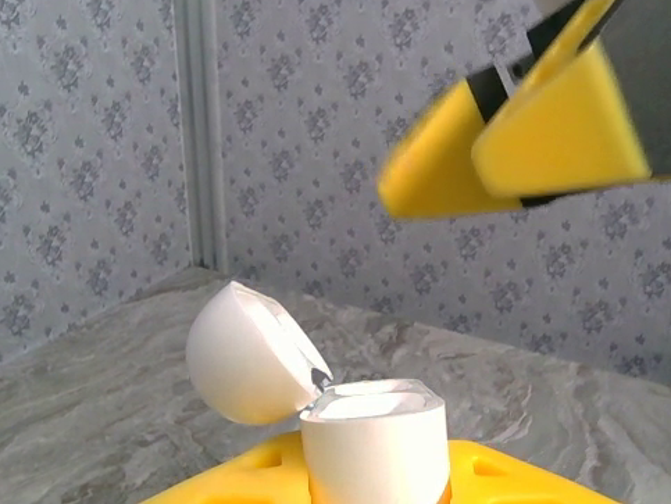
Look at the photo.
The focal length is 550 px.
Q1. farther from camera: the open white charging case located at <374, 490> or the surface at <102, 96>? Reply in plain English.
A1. Between the open white charging case located at <374, 490> and the surface at <102, 96>, the object deeper in the scene is the surface at <102, 96>.

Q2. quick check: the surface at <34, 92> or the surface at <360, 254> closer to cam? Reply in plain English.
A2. Out of the surface at <34, 92> and the surface at <360, 254>, closest to the camera is the surface at <34, 92>.

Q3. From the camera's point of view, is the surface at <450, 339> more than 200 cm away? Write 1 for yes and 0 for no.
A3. 0

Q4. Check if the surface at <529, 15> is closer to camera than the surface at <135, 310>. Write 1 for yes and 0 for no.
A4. 1

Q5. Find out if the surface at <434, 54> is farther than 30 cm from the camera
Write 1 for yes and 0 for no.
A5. 1

